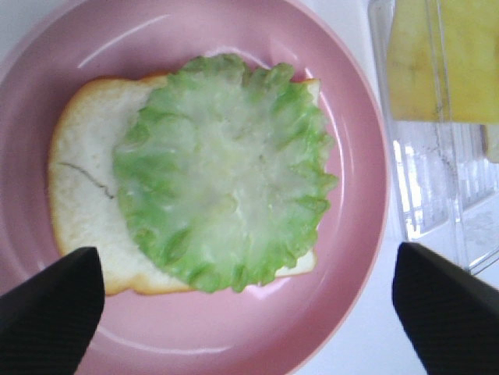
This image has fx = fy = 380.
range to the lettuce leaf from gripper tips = 0.064 m.
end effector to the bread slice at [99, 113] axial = 0.053 m.
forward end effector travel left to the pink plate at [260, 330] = 0.076 m.
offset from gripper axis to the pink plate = Right 0.009 m, then down 0.095 m.
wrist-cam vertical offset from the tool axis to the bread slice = Up 0.038 m.
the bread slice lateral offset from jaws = Left 0.059 m.
